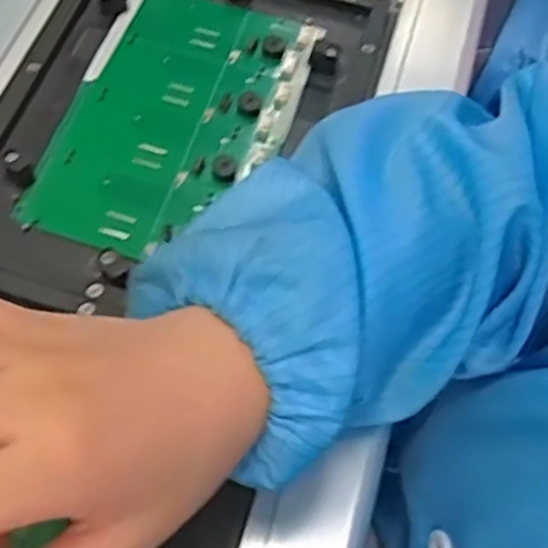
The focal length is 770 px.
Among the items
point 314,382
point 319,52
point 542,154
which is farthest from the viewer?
point 319,52

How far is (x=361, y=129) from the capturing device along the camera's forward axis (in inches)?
13.64

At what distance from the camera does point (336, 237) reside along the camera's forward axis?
0.286 metres

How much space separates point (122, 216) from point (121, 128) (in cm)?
5.7

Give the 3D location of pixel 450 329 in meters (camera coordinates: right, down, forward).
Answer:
(0.071, 0.022, 0.328)

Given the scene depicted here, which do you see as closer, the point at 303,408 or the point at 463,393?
the point at 303,408

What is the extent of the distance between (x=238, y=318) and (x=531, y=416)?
0.141 m

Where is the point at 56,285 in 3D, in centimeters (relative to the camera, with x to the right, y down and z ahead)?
(-10.6, 0.5, 36.8)

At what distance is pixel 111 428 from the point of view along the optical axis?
22.5 cm

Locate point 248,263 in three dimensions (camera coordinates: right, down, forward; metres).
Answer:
(-0.010, -0.004, 0.272)

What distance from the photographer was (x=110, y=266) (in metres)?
0.370

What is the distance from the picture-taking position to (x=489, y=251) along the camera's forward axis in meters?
0.311

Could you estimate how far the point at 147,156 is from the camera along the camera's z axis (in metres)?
0.413

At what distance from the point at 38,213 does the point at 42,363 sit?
18.1 centimetres

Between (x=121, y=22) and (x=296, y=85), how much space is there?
0.375ft

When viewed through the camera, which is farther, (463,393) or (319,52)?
(319,52)

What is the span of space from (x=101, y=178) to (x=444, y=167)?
0.180 m

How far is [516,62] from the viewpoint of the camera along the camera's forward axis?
0.760 metres

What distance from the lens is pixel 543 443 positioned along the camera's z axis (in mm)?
330

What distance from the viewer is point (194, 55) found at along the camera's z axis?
448mm

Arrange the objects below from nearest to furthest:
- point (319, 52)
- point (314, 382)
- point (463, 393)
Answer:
point (314, 382), point (463, 393), point (319, 52)

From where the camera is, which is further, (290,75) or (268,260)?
(290,75)

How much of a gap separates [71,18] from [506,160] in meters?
0.272
